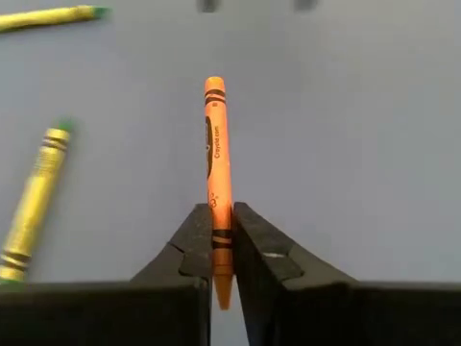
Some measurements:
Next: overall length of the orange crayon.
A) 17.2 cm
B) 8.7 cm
B) 8.7 cm

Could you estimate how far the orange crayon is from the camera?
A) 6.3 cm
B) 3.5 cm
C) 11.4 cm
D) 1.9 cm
C) 11.4 cm

